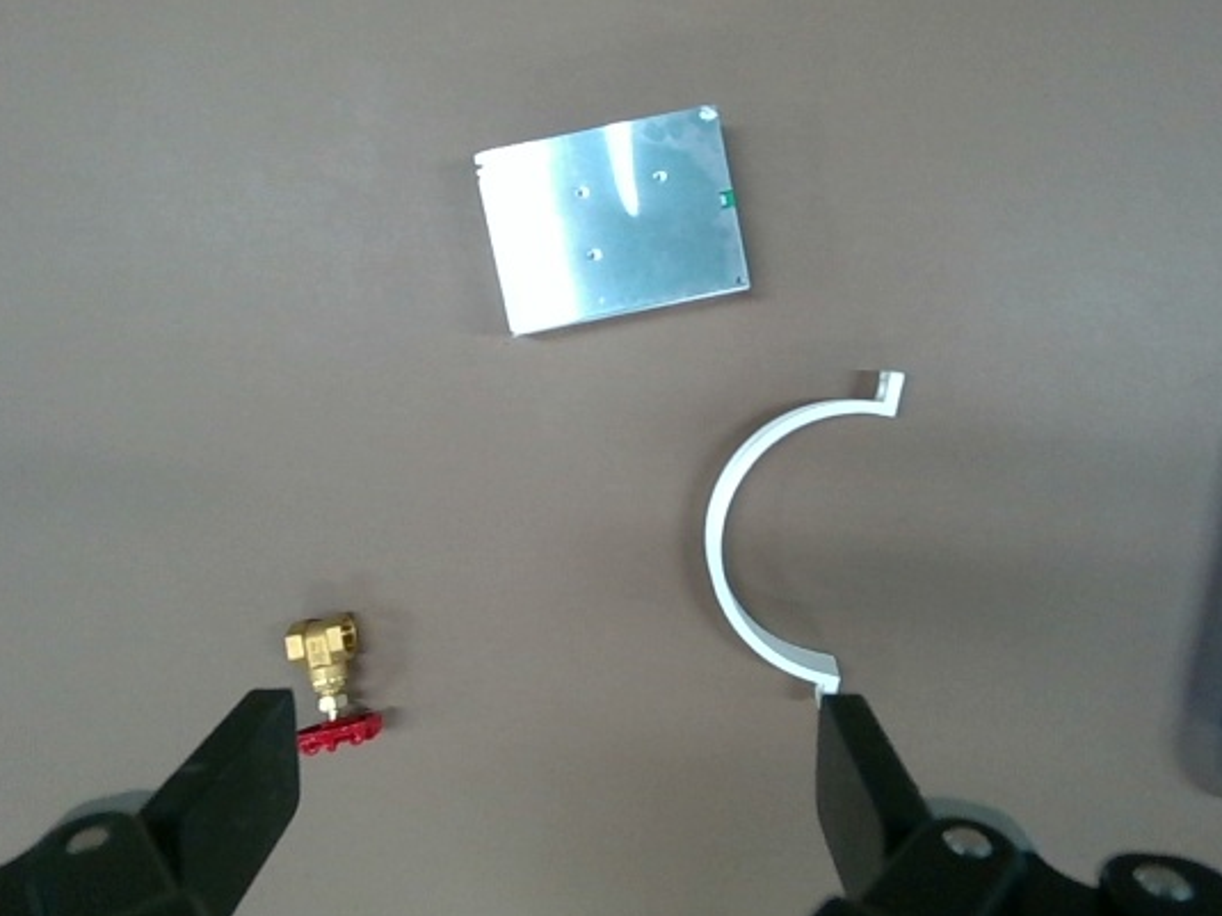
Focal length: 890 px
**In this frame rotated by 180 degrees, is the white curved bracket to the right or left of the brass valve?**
left

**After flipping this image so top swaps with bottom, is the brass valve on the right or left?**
left

